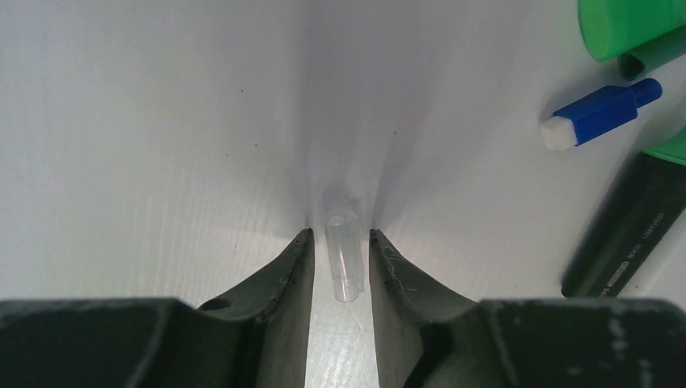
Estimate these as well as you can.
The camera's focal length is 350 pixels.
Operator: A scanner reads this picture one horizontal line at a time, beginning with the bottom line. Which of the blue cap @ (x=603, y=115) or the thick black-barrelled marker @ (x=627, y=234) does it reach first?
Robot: the thick black-barrelled marker
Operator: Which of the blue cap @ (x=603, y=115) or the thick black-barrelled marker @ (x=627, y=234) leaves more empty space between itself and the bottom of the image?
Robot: the blue cap
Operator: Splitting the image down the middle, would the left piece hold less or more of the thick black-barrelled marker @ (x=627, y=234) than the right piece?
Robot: less
